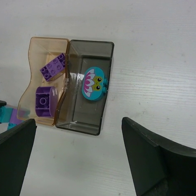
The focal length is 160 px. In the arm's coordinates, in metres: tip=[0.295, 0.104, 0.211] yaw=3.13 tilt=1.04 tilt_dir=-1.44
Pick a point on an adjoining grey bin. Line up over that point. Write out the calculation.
Adjoining grey bin: pixel (89, 55)
Going straight down, the gripper lands at: (104, 122)
Gap right in the image ≈ -0.026 m
Gap up in the image ≈ 0.141 m
Image right, in the arm's axes = (cos(yaw), sin(yaw)) = (cos(3.13), sin(3.13)) = (-1.000, 0.012)
Image up, in the arm's axes = (-sin(yaw), cos(yaw)) = (-0.012, -1.000)
Move = gap right × image right + gap up × image up = -0.026 × (-1.000, 0.012) + 0.141 × (-0.012, -1.000) = (0.024, -0.141) m
Goal = tip + move = (0.295, 0.104) + (0.024, -0.141) = (0.319, -0.037) m
Length of the move = √(0.024² + (-0.141)²) = 0.143 m
Lined up before moving (within 0.02 m)? 0.143 ≥ 0.02, so no
